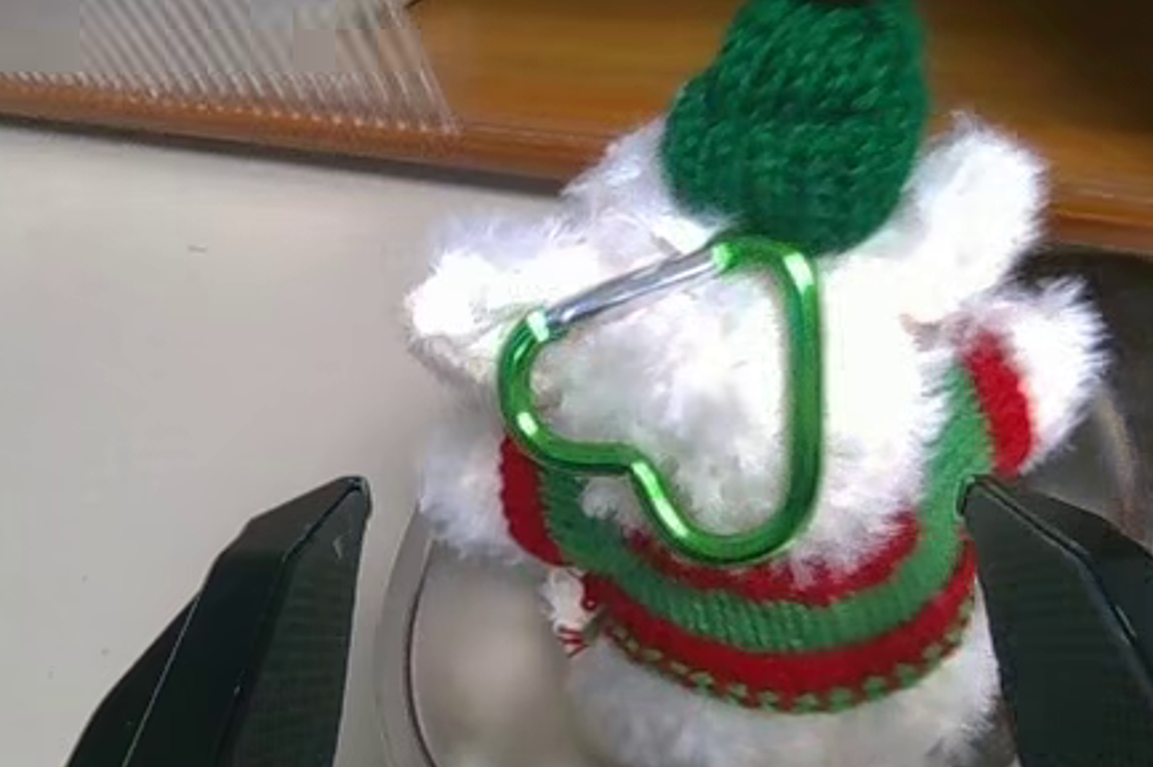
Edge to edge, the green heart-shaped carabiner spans 4 cm.
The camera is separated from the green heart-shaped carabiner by 13 cm.
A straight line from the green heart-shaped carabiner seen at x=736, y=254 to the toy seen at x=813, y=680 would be 6 cm long.
